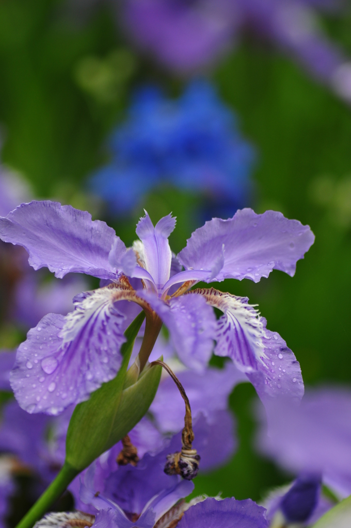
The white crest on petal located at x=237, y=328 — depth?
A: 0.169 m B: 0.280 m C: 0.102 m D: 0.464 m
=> B
